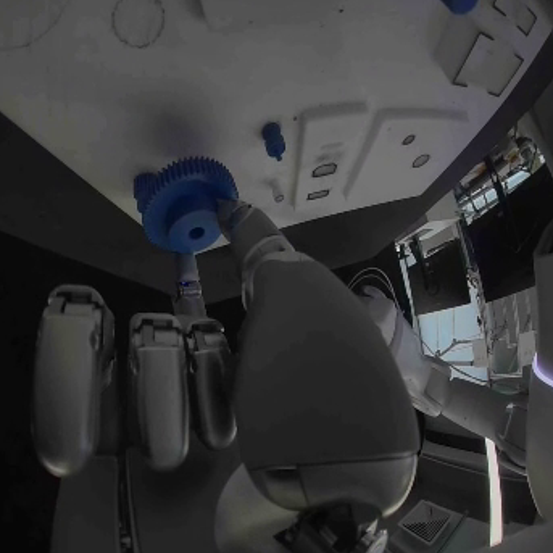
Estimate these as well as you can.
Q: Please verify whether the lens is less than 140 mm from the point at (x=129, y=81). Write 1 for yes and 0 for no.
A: 1
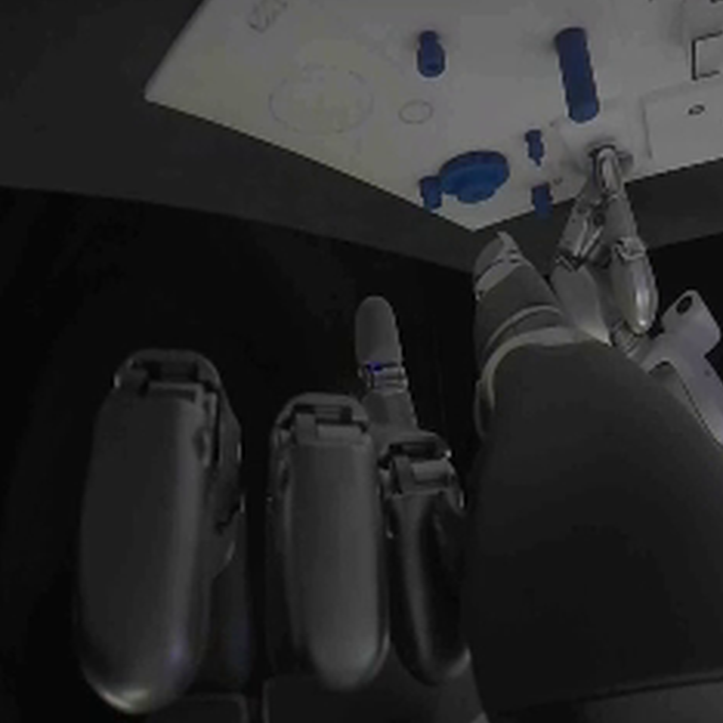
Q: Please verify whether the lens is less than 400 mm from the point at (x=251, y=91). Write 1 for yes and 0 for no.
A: 1
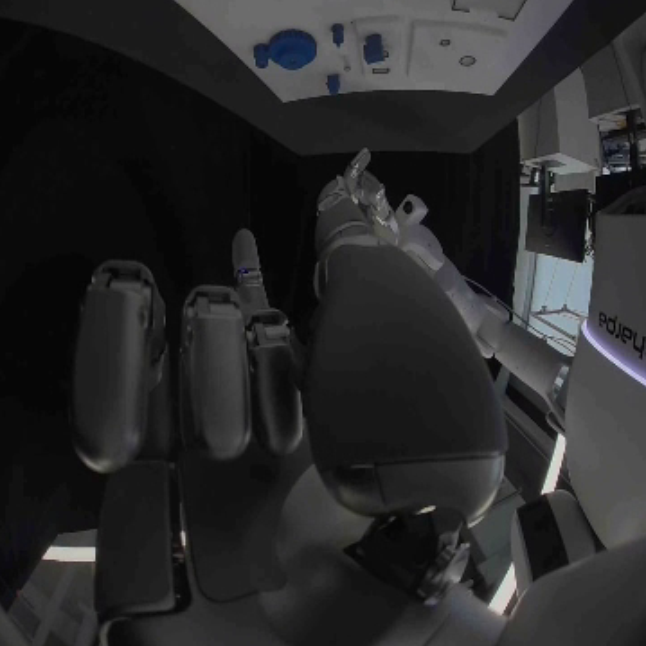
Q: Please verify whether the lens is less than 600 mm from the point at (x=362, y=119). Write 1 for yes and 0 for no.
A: 1
